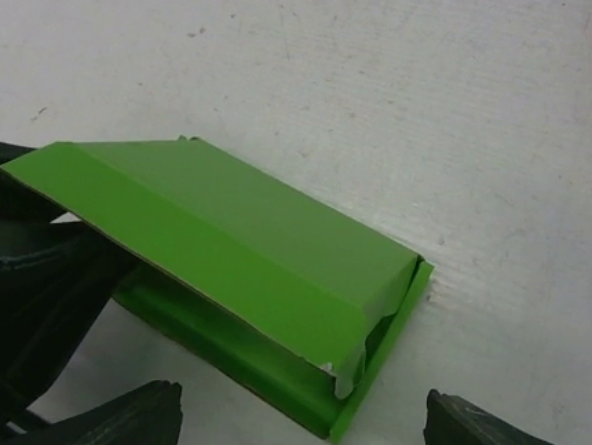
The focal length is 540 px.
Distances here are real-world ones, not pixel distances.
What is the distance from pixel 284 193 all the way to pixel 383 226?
1.99 inches

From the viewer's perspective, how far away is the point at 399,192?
0.829 ft

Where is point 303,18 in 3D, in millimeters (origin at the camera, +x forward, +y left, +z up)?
(288, -4, 111)

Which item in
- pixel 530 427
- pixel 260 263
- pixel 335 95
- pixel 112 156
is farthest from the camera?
pixel 335 95

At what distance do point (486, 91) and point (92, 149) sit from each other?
0.18m

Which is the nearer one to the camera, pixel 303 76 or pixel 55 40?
pixel 303 76

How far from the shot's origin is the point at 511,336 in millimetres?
227

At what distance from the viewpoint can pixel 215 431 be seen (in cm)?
24.5

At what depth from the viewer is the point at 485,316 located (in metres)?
0.23

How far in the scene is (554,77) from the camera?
0.25m

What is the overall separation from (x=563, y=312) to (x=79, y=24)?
0.31 metres

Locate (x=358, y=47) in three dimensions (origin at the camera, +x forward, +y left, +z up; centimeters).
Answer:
(27.7, -3.3, 9.1)

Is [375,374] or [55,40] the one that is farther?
[55,40]

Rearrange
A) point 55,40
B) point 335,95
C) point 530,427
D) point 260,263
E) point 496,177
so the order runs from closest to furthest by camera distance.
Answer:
point 260,263, point 530,427, point 496,177, point 335,95, point 55,40

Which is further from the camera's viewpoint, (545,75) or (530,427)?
(545,75)

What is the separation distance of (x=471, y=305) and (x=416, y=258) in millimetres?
33

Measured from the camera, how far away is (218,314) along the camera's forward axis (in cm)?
25.3

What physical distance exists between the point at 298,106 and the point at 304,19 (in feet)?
0.17

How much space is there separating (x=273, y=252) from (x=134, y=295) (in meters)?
0.12

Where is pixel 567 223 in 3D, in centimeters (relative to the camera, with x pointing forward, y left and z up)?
(23.3, -11.8, -0.1)

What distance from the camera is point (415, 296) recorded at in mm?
237

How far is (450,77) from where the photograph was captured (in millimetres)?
261

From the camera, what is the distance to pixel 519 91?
25.2 cm
